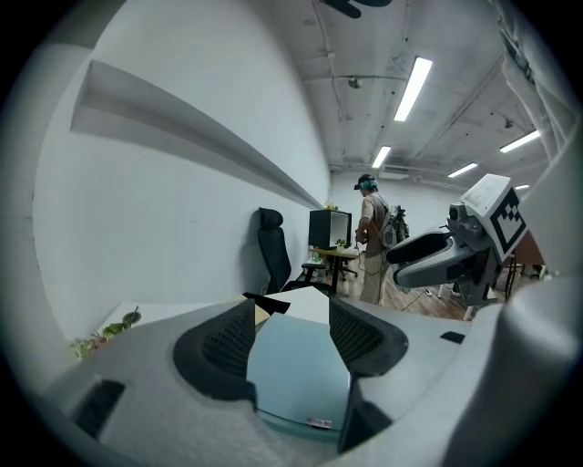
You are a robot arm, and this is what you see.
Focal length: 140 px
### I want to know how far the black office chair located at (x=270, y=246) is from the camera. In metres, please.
Roughly 1.053 meters from the viewpoint.

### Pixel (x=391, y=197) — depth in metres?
I'd say 4.098 meters.

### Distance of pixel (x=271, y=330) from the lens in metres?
I'd estimate 0.277 meters.

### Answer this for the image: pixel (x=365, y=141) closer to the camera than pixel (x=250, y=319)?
No

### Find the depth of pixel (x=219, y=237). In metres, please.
About 0.749 meters from the camera.

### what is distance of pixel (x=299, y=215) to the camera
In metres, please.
I'd estimate 2.192 meters.

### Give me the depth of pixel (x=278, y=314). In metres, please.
About 0.342 meters.

